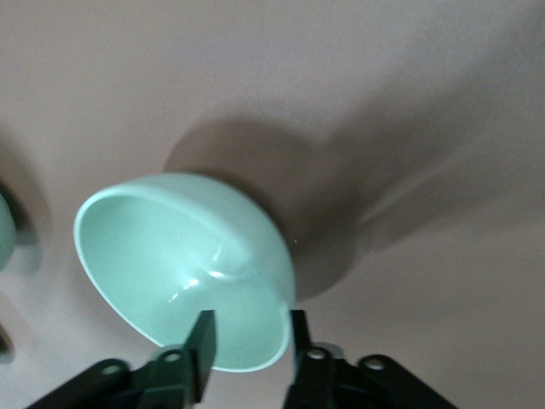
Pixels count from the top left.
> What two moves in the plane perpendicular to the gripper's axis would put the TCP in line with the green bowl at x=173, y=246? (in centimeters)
left: 6.1 cm / up: 2.2 cm
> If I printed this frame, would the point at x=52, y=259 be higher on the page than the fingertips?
yes
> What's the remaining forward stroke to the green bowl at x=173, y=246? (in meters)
0.074 m
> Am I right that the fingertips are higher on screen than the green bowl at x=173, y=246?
no
